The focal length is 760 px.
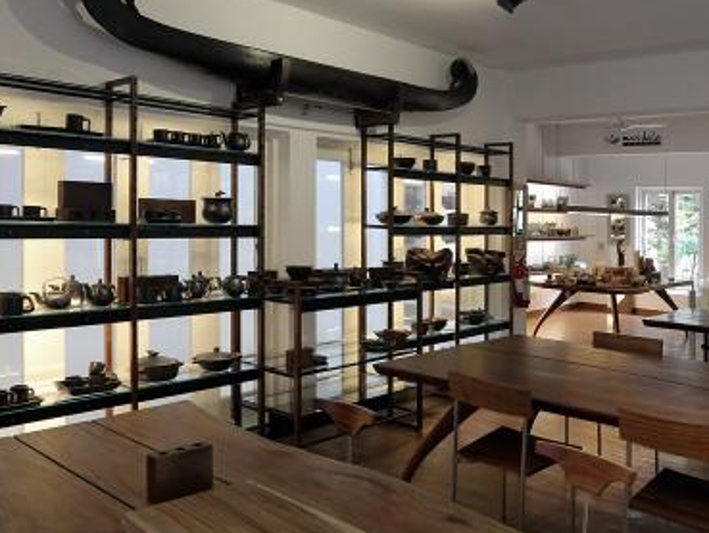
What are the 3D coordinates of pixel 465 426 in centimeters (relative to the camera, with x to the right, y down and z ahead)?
(84, 120, 564)

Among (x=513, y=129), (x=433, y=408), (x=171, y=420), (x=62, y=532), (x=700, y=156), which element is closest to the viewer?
(x=62, y=532)

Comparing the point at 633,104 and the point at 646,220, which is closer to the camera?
the point at 633,104

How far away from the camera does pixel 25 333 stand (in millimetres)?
4081

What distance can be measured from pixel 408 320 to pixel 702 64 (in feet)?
10.3

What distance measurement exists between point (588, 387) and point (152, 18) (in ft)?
10.2

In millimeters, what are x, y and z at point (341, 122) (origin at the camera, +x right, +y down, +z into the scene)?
(-94, -1047, 5587)

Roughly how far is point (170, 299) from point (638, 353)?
2.70 meters

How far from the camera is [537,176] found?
25.2ft

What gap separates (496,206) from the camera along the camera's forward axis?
7.01 metres

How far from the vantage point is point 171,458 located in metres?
1.81

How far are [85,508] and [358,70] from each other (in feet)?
14.4

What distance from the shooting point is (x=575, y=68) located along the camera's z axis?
6.71 metres

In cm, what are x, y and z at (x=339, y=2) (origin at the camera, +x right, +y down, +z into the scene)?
(-10, -172, 504)

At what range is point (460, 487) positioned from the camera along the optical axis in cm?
430

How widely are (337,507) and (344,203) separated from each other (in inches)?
167

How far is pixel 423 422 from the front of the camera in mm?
5655

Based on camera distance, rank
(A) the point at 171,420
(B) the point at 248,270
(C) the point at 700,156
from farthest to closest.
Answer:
(C) the point at 700,156 → (B) the point at 248,270 → (A) the point at 171,420

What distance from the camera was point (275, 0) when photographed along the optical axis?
16.4 feet

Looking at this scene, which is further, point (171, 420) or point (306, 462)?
point (171, 420)

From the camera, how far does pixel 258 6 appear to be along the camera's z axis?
16.2ft

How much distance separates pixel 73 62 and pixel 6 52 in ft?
1.14
